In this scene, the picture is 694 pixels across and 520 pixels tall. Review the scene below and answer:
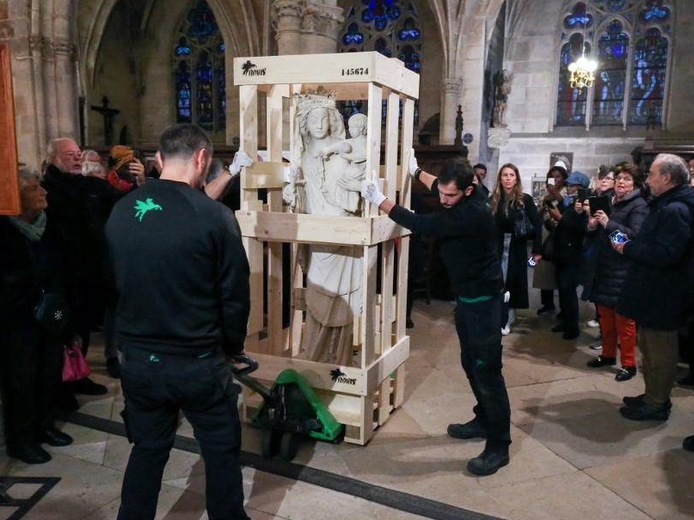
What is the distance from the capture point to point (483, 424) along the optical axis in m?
3.79

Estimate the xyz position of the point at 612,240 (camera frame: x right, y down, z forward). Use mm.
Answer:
(1967, -147, 4124)

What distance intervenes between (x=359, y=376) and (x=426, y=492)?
79 cm

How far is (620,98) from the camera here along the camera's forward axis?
1567cm

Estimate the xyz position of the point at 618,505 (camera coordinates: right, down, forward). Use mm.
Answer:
(1472, 1333, 2988)

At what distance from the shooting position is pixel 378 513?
294cm

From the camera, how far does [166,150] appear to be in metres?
2.37

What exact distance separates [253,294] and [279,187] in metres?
0.75

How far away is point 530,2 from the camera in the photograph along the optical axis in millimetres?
15946

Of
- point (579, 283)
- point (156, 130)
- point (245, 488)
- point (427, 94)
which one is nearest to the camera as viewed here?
point (245, 488)

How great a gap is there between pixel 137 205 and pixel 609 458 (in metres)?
3.14

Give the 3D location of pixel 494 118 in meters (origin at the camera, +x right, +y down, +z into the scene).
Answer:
(4.02, -3.85, 15.39)

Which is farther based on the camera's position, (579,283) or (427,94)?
(427,94)

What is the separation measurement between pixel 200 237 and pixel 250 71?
1.73 metres

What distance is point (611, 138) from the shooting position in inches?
612

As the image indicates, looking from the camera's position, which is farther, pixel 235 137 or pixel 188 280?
pixel 235 137

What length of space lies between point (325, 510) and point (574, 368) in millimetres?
3163

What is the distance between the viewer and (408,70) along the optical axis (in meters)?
3.87

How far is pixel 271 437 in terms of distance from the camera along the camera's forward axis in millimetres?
3510

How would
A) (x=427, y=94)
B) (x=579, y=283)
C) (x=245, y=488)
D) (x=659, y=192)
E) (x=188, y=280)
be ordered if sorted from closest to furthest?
(x=188, y=280) → (x=245, y=488) → (x=659, y=192) → (x=579, y=283) → (x=427, y=94)

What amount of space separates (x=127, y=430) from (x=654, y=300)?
11.2ft

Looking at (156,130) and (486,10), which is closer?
(486,10)

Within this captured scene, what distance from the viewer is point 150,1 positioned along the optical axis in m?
17.8
